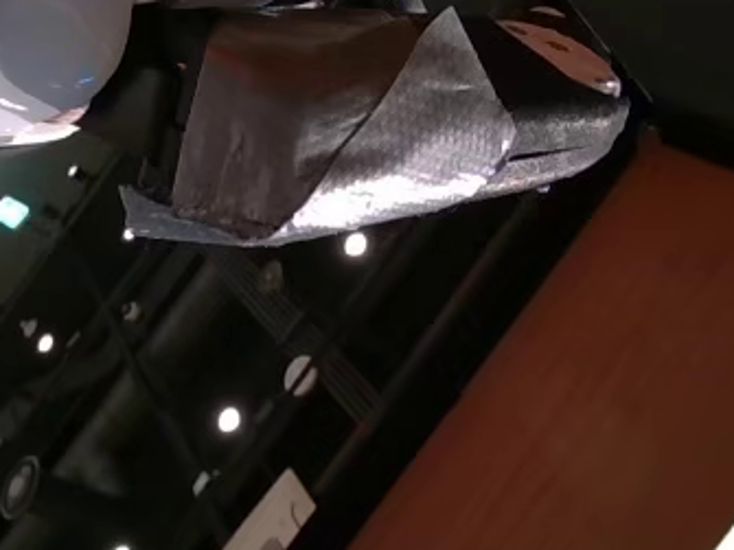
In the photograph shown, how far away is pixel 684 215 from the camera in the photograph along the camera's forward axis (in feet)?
2.254

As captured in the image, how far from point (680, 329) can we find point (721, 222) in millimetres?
89

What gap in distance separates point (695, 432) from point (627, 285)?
137 mm

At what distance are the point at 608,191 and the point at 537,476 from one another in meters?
0.248

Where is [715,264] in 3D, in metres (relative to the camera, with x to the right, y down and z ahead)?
(0.257, -0.009, 0.649)

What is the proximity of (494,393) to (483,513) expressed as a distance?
100mm

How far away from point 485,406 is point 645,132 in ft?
0.886

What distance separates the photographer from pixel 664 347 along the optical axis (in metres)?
0.649

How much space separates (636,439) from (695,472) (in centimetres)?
5.2

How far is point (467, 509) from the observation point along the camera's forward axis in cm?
70.5

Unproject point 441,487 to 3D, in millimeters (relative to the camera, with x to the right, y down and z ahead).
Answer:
(61, 175, 731)

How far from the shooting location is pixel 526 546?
657mm

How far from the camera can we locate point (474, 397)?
0.751 meters

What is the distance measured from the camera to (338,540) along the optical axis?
2.473ft

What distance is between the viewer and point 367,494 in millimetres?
756

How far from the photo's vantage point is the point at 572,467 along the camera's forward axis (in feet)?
2.163

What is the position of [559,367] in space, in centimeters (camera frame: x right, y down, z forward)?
(15.4, 7.3, 70.8)

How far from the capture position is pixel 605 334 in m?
0.691
